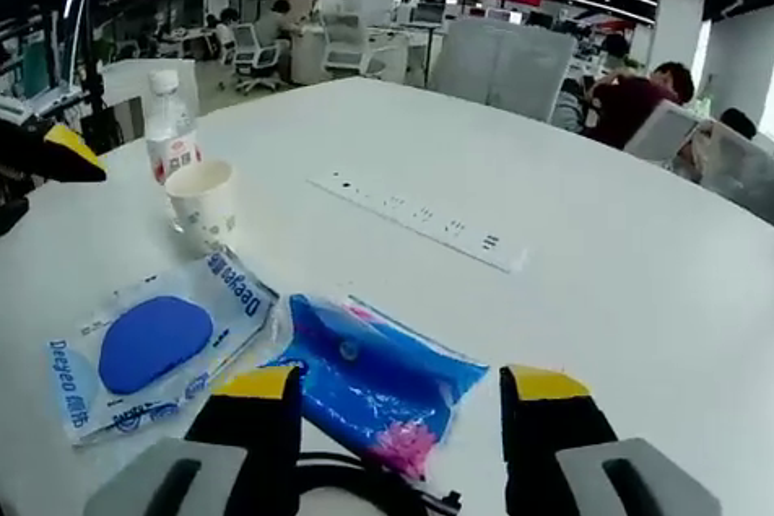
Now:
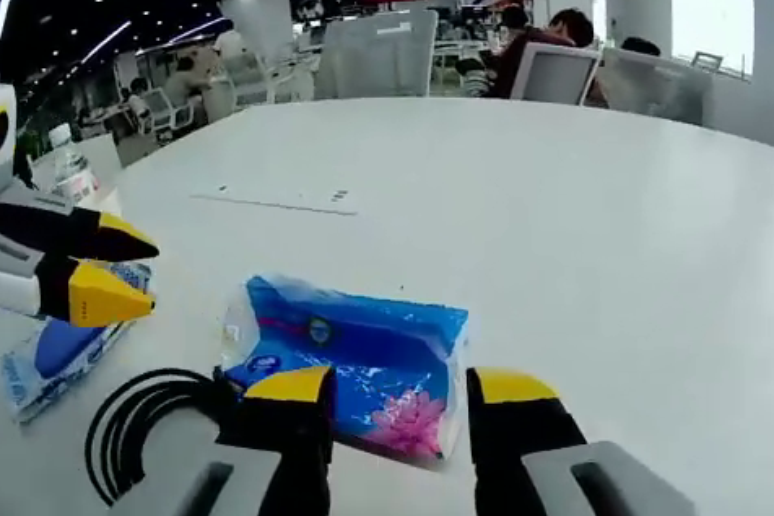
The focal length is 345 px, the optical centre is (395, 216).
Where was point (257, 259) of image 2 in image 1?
[407, 305]
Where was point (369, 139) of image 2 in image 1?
[503, 166]
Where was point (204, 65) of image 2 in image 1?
[298, 11]
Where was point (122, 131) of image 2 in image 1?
[200, 54]
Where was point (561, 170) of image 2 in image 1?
[680, 265]
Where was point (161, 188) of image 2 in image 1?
[264, 154]
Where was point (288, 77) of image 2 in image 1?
[386, 47]
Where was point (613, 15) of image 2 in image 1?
[711, 70]
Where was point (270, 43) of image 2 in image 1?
[369, 6]
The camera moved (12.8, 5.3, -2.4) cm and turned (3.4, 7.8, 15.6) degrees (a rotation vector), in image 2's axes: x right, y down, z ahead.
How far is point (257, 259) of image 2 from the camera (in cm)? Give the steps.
Match in image 1: (407, 305)
Lens distortion: too large to triangulate
Depth ~ 31.5 cm
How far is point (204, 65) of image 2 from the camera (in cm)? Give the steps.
Match in image 1: (298, 11)
Lens distortion: too large to triangulate
Depth ~ 365.0 cm
